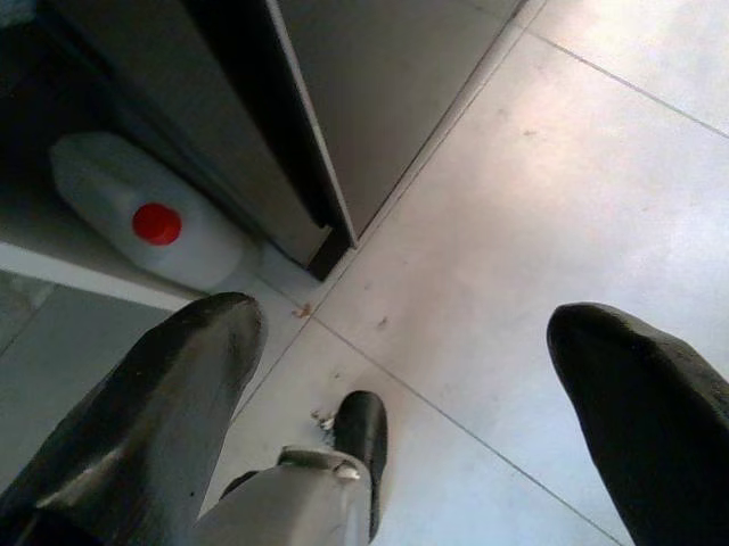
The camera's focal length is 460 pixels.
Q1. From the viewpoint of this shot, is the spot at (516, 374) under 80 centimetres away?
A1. yes

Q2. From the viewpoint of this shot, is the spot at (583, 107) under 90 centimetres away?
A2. yes

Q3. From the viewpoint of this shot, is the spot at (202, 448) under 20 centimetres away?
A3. yes

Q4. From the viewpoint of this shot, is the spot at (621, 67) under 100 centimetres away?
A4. yes

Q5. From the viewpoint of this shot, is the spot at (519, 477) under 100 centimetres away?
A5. yes

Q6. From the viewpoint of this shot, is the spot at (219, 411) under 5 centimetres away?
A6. no

